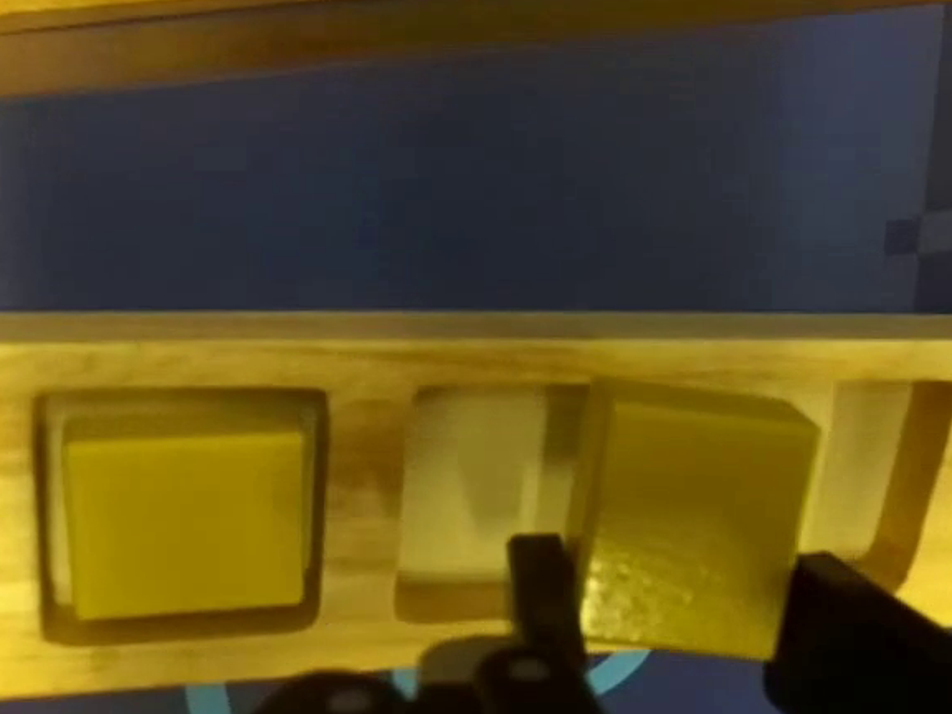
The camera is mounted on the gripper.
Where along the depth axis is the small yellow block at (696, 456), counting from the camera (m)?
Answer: Around 0.156 m
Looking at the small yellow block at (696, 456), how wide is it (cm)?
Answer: Around 3.0 cm
